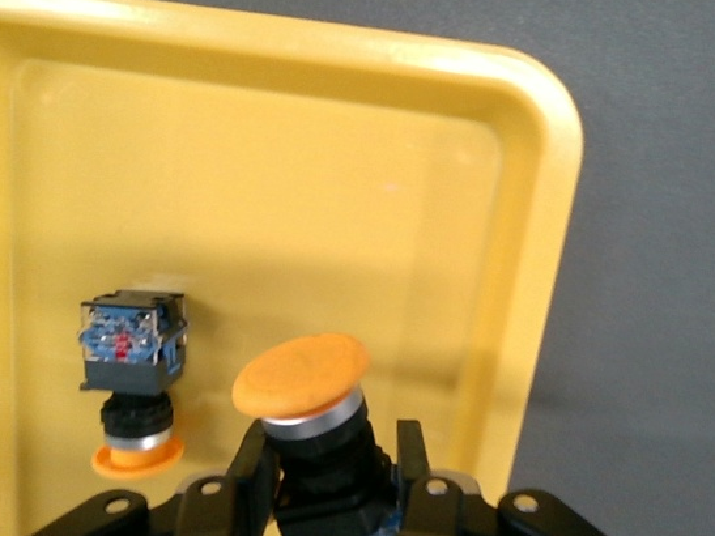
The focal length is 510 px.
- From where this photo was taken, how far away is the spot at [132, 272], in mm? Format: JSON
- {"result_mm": 236}
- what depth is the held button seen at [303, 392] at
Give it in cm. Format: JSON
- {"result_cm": 12.9}
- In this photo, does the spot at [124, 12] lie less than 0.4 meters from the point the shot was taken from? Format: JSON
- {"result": true}
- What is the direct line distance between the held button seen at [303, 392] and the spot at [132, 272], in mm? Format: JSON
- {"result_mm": 144}
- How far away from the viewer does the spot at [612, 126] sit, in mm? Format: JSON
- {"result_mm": 208}
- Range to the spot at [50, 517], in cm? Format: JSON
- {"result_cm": 26.5}
